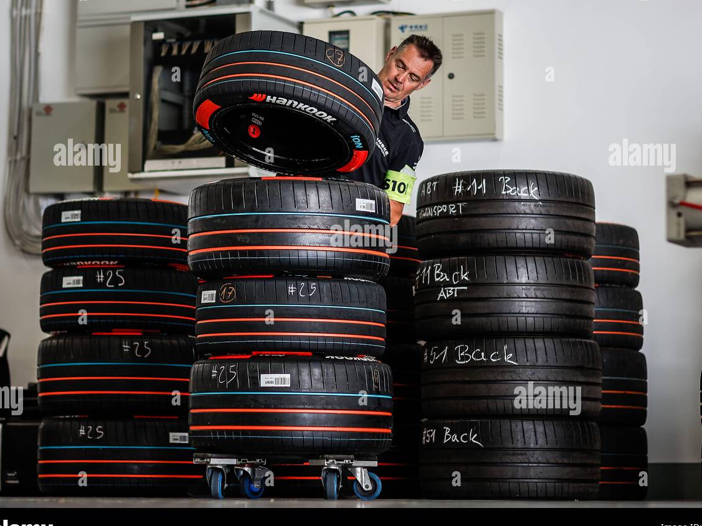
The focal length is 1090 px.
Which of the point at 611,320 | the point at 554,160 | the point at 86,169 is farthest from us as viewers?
the point at 86,169

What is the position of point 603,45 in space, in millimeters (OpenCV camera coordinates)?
(1572, -1358, 6798)

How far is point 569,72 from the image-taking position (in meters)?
6.87

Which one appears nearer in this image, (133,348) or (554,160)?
(133,348)

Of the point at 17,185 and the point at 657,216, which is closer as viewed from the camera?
the point at 657,216

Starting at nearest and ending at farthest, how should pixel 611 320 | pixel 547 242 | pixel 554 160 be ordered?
pixel 547 242
pixel 611 320
pixel 554 160

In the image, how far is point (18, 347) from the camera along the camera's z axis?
820cm

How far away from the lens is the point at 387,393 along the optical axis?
408 cm

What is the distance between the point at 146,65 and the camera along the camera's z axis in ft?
24.8

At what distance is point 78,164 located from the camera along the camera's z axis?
8104mm

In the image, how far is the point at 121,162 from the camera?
8.01 m

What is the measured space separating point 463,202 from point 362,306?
2.70 feet

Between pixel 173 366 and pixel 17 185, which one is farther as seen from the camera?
pixel 17 185

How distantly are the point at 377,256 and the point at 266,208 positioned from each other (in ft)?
1.55

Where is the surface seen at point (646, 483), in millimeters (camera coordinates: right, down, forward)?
(1569, 1175, 5792)

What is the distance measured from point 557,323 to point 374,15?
3413mm

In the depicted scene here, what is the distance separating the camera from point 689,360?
21.1 ft

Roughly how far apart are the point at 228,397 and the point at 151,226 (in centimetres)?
148

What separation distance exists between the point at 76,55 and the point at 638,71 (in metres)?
4.09

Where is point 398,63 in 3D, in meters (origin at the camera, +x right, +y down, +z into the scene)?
(0.21, -0.90, 4.91)

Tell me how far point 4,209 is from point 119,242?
12.2ft

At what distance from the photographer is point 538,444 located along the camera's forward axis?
14.4 ft
